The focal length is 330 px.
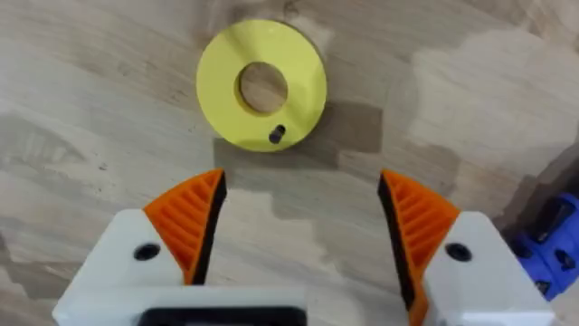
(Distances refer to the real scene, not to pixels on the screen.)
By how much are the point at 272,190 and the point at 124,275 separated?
14.3 centimetres

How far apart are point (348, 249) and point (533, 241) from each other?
0.448ft

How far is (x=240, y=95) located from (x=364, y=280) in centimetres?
19.6

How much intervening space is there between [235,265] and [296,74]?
0.181 metres

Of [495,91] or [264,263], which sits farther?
[264,263]

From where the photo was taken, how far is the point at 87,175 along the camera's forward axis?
0.896 ft

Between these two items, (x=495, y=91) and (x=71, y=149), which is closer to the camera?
(x=495, y=91)

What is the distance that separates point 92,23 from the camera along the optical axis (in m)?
0.228

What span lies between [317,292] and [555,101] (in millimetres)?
243

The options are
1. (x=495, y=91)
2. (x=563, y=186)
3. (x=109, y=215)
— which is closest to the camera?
(x=495, y=91)

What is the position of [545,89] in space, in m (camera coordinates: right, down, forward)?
(0.175, -0.048, 0.230)

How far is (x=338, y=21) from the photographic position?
22.0cm

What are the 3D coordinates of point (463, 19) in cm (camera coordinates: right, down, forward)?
(11.1, -9.1, 21.6)

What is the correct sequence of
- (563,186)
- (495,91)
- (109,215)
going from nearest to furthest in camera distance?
(495,91) < (563,186) < (109,215)

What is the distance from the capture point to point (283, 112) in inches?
9.02

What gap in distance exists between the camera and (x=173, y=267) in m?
0.145

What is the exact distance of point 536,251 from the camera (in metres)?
0.239

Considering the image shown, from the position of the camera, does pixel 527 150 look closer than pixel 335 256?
Yes

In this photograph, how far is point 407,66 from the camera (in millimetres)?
229

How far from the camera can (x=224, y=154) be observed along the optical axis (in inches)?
10.24

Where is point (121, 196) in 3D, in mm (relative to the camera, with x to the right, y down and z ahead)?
(-145, 33, 279)

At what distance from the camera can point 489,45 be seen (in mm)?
221

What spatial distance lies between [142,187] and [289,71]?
0.517 feet
